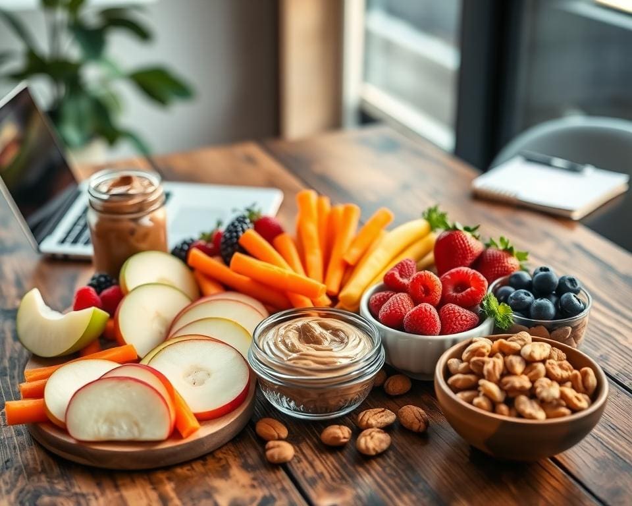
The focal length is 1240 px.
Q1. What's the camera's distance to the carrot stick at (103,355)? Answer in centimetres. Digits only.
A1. 99.1

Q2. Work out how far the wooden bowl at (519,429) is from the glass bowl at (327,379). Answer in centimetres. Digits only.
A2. 14.8

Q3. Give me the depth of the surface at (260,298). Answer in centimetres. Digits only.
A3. 108.1

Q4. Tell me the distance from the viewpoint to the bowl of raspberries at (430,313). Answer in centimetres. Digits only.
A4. 96.5

